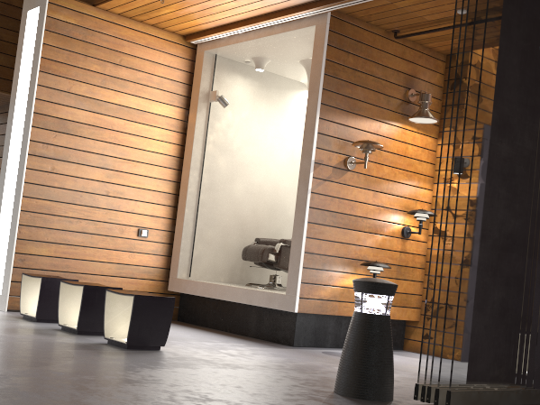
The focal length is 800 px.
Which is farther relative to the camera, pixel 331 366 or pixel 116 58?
pixel 116 58

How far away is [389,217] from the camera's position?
7775mm

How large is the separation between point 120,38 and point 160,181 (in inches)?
60.2

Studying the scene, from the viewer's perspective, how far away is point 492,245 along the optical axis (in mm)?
4684

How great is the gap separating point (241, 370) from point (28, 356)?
1.35 meters

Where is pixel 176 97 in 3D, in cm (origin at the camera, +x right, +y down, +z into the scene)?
(-101, -112, 859)

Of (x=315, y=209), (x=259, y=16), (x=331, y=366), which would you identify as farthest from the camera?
(x=259, y=16)

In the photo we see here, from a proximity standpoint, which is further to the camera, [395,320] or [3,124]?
[3,124]

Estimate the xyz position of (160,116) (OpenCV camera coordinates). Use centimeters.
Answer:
(-116, -91, 847)

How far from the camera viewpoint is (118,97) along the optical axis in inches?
320

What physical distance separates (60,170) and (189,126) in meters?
1.55

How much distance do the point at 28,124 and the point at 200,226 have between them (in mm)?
2118

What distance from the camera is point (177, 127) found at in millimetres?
8600

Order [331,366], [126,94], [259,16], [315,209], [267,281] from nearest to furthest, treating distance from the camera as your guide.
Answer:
[331,366] < [315,209] < [259,16] < [126,94] < [267,281]

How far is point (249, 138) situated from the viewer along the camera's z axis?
9023mm

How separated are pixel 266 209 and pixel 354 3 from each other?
10.0ft

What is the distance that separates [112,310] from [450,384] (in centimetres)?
261

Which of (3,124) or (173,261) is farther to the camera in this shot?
(3,124)

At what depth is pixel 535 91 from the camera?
4.95 meters

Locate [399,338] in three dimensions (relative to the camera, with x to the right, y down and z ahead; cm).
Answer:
(133, 139, 816)

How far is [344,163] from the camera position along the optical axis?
7.35 m

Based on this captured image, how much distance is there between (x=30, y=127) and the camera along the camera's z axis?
752 cm

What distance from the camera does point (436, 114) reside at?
8222 millimetres
